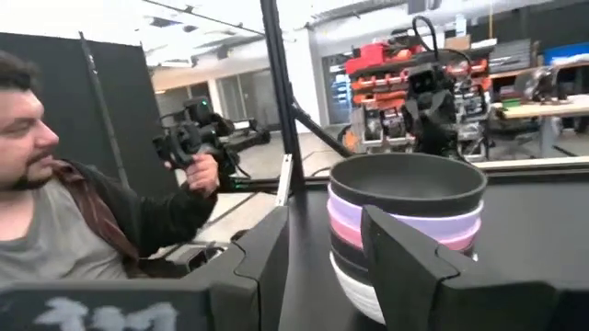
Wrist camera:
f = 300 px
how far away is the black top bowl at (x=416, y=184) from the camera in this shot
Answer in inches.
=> 13.7 in
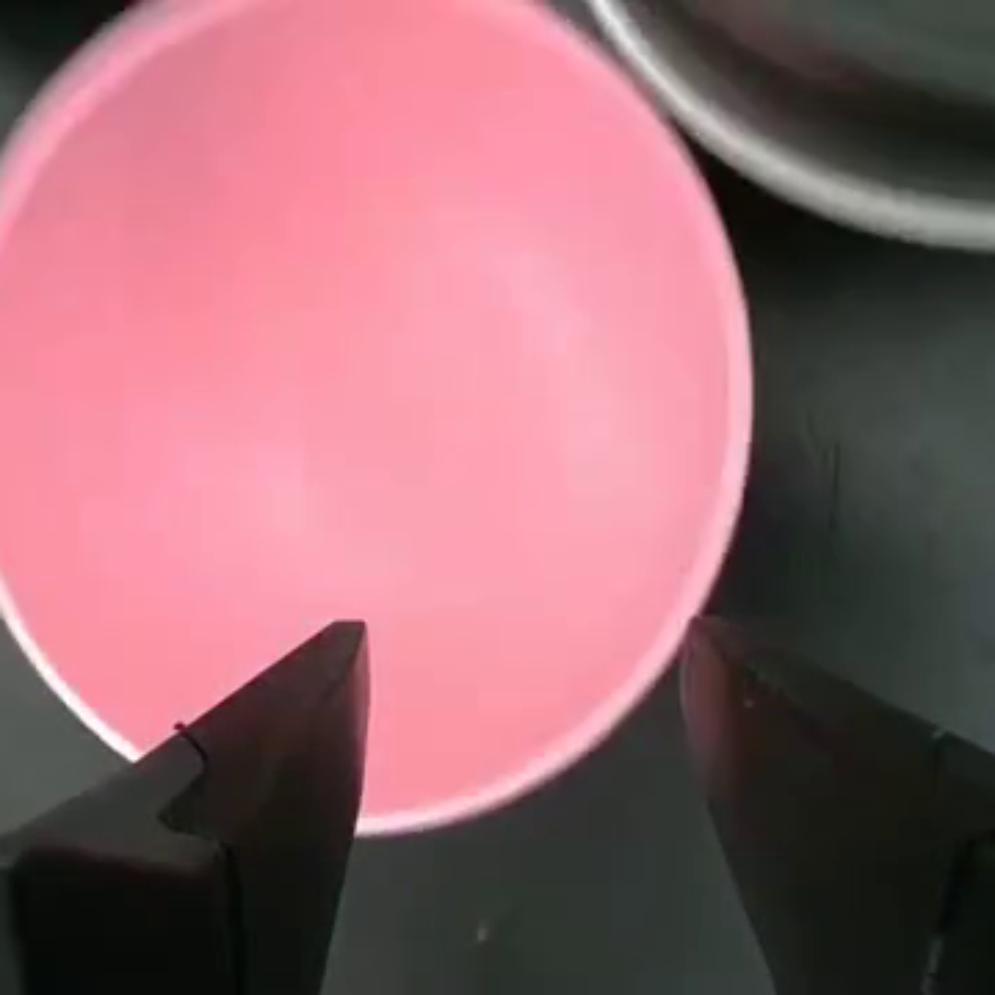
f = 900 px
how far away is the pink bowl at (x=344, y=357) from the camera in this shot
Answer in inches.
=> 8.6 in
